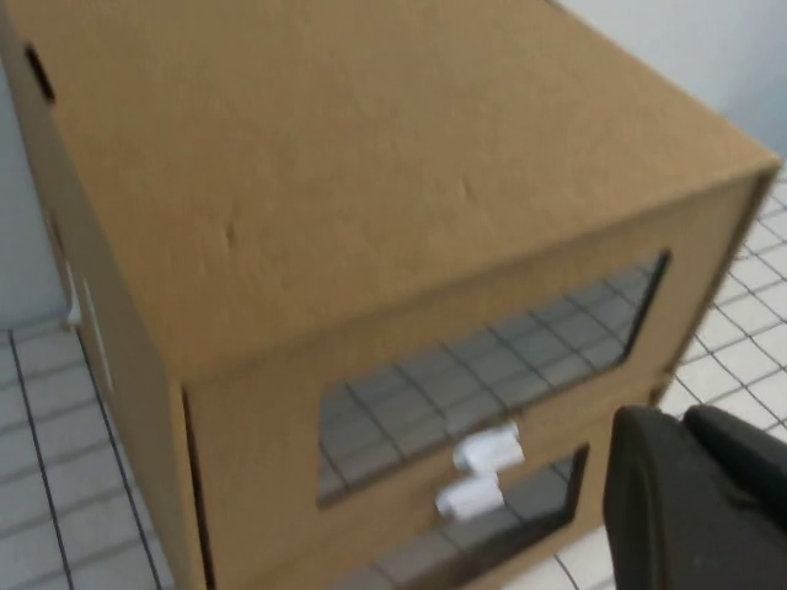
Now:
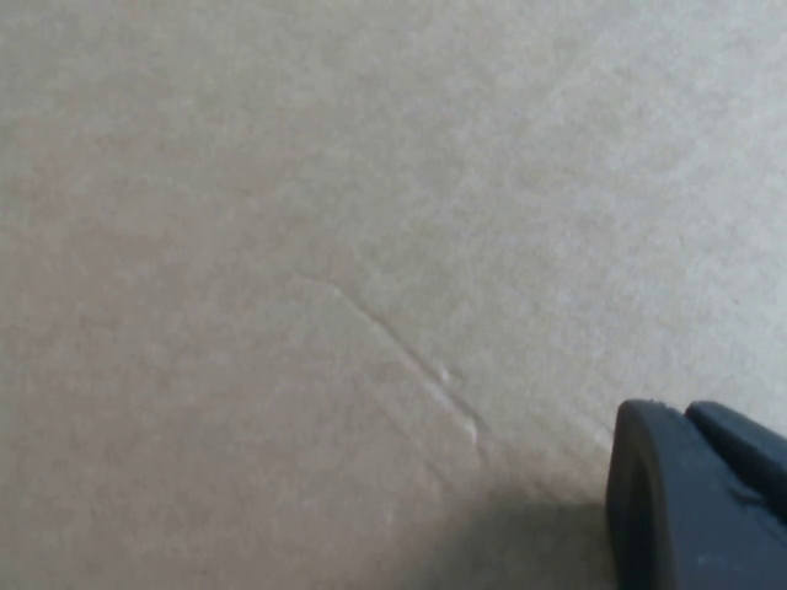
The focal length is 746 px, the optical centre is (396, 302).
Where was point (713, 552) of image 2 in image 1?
on the gripper
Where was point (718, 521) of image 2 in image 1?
on the gripper
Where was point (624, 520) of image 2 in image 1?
on the gripper
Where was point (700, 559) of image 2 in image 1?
on the gripper
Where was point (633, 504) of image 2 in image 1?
on the gripper
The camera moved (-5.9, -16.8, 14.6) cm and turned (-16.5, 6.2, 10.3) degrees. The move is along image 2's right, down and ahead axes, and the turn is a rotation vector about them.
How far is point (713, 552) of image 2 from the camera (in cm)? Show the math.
Match in image 1: it moves with the camera, so can't triangulate
Estimated depth ≈ 7.7 cm
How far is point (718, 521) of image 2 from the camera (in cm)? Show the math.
Match in image 1: it moves with the camera, so can't triangulate
Estimated depth ≈ 8.3 cm
